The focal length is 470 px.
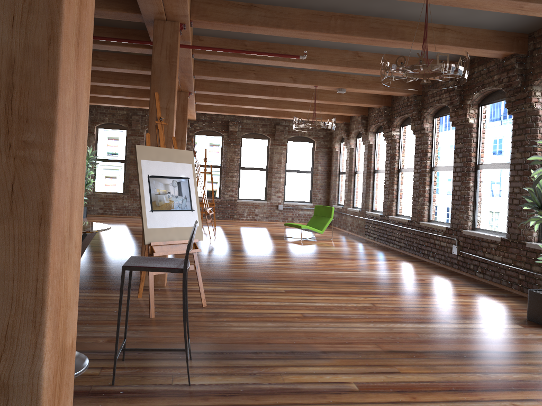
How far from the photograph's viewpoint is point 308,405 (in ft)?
8.85

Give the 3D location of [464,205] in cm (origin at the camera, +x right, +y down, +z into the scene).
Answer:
(311, 39, 751)

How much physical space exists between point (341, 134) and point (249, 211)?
3.74 m

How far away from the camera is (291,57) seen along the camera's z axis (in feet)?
21.2

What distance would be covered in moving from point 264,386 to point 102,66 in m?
6.79

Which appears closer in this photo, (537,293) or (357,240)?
(537,293)

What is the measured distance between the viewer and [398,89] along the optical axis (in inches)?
352

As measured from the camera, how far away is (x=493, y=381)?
317 cm

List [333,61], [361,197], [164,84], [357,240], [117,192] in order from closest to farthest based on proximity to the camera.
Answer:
[164,84] < [333,61] < [357,240] < [361,197] < [117,192]

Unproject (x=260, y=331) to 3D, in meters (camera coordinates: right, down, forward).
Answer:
(-0.09, 1.28, 3.99)

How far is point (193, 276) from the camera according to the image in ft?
20.0

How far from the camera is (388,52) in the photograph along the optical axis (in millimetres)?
4364

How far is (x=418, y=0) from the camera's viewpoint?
180 inches

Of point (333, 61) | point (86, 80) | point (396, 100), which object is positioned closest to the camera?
point (86, 80)

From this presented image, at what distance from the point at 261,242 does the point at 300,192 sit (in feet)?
18.0

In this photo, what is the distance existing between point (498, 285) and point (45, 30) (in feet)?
22.2

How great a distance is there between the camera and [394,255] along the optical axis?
356 inches

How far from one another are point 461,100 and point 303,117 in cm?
265

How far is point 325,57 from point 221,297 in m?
4.06

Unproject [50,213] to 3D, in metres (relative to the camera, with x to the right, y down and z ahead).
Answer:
(-0.51, 0.07, 1.07)

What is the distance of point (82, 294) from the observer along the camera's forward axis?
489cm

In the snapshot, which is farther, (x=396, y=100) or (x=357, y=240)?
(x=357, y=240)
